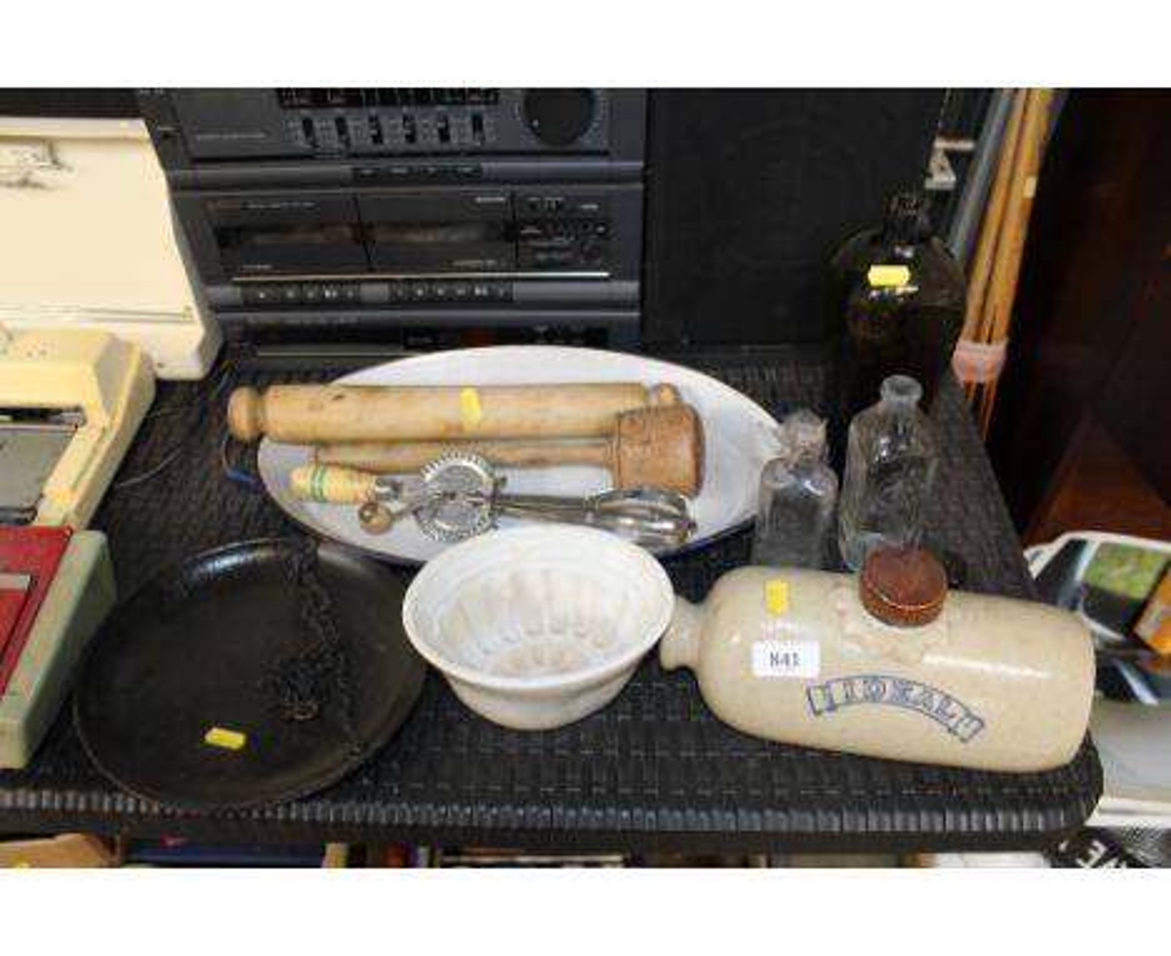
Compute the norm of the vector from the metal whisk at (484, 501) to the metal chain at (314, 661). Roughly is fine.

About 0.2 m.

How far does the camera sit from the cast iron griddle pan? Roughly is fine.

About 1.1 m.

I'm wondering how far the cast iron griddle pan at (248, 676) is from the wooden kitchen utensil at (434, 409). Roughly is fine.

About 0.3 m.

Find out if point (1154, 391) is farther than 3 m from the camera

No.

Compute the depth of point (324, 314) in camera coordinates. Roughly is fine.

About 1.4 m.

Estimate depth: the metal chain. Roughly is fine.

About 1.1 m.

